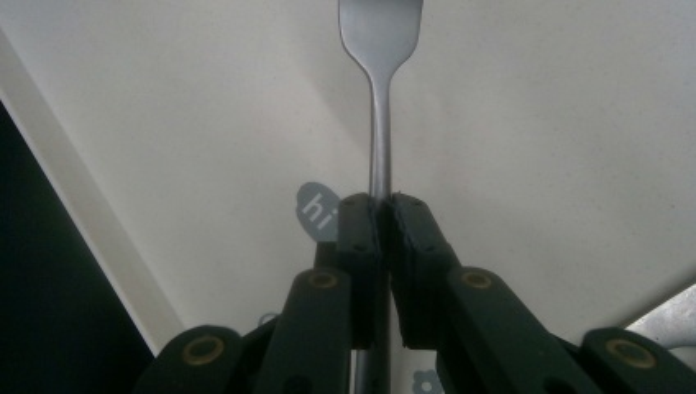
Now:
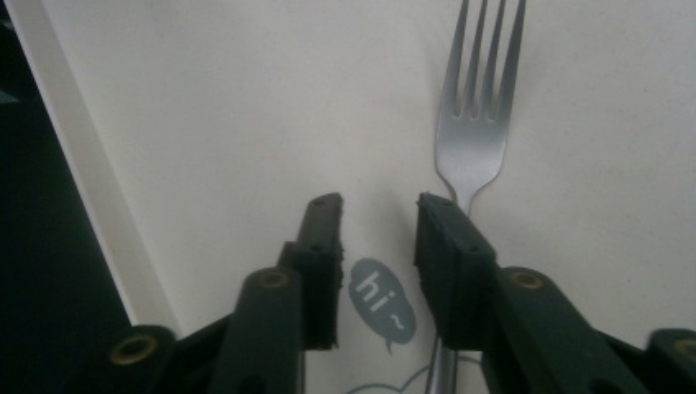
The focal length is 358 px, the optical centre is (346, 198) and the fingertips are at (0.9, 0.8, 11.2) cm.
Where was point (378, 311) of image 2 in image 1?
[323, 228]
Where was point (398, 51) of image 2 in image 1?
out of view
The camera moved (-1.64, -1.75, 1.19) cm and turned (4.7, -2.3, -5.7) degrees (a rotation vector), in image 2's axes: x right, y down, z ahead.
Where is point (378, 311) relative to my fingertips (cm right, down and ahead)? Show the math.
Match in image 1: (323, 228)
Lens distortion: small
With the camera's turn undone = (323, 228) rotated by (-4.7, 2.3, 5.7) degrees = (333, 256)
Parallax in y = 256 - 311 = -55 px
Pixels from centre = 256 - 198 = 58 px
Depth = (focal length * move down - pixels from centre * move ahead) / parallax = (358 * (-1.75) - 58 * 1.19) / (-55) = (-626.5 - 69.02) / (-55) = -695.52 / (-55) = 12.6 cm
Right of the camera = (x - centre x) * depth / focal length = (378 - 346) * 12.6 / 358 = 1.1 cm
Down from the camera = (y - centre y) * depth / focal length = (311 - 198) * 12.6 / 358 = 4.0 cm
Offset = (right, down, depth) - fingertips = (1.1, 4.0, 12.6) - (0.9, 0.8, 11.2) = (0.2, 3.2, 1.4) cm
If I closed now, would that point be between the fingertips? no
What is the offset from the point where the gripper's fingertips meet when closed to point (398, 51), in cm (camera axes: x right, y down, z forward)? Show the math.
Match in image 1: out of view, so can't triangulate
Estimated depth: about 13.6 cm
Right of the camera = (x - centre x) * depth / focal length = (398 - 346) * 13.6 / 358 = 2.0 cm
Down from the camera = (y - centre y) * depth / focal length = (51 - 198) * 13.6 / 358 = -5.6 cm
Offset = (right, down, depth) - fingertips = (2.0, -5.6, 13.6) - (0.9, 0.8, 11.2) = (1.1, -6.4, 2.4) cm
If I closed now, would that point be between the fingertips? no
